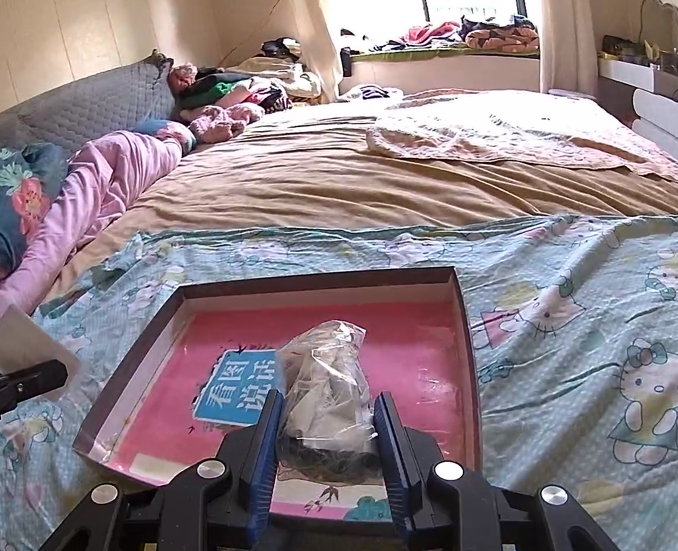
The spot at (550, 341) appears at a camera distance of 26.2 cm.
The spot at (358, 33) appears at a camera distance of 258.6 cm.
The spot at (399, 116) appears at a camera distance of 106.2 cm.
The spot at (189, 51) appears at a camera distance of 213.1 cm.
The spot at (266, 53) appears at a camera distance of 231.0 cm.
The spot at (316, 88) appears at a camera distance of 213.6 cm.
